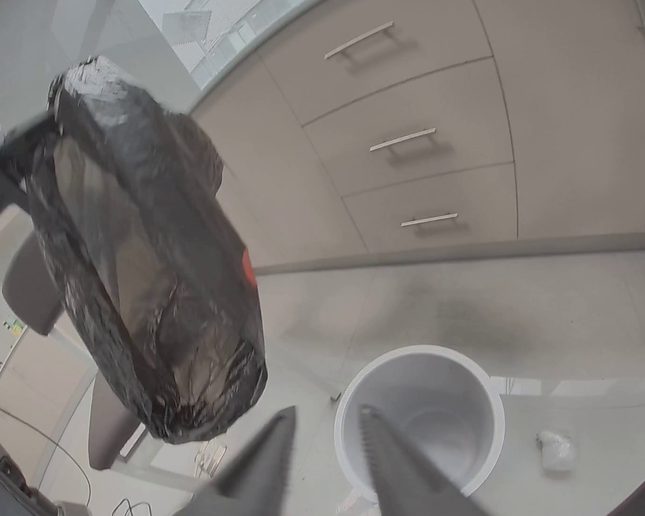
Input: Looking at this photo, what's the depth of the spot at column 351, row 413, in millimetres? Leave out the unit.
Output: 328
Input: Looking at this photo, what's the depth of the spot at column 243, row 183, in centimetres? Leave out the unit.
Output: 79.7
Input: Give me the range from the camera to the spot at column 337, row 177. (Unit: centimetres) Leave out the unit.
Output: 65.2
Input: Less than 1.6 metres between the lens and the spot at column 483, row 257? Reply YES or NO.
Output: YES
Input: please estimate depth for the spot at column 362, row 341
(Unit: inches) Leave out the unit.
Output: 27.6
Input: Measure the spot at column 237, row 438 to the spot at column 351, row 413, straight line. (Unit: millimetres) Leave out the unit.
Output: 529
